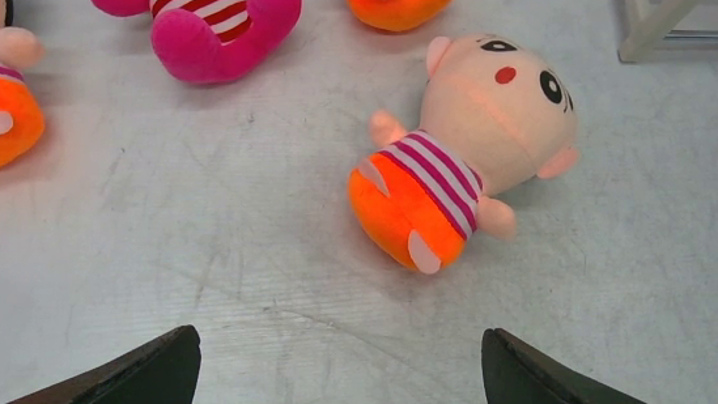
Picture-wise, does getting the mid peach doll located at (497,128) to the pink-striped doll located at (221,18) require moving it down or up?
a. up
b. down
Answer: a
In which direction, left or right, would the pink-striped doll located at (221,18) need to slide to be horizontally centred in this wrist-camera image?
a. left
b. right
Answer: b
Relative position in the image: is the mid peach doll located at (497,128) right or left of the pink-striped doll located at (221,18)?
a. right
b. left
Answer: a
